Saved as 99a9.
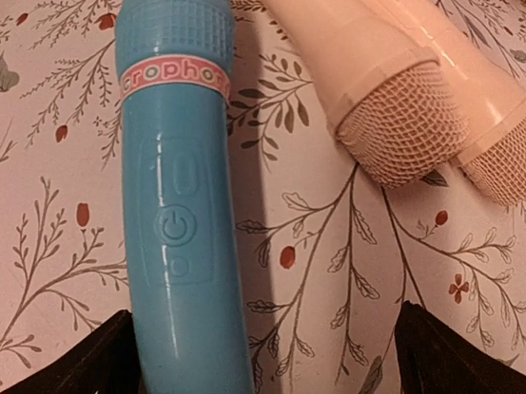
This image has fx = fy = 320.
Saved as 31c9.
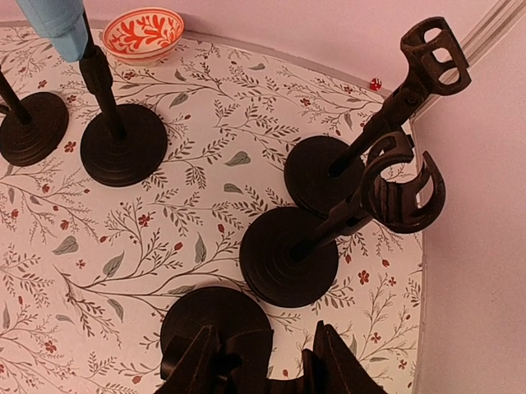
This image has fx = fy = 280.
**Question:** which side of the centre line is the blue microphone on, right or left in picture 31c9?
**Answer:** left

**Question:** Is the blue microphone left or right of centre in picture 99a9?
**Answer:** left

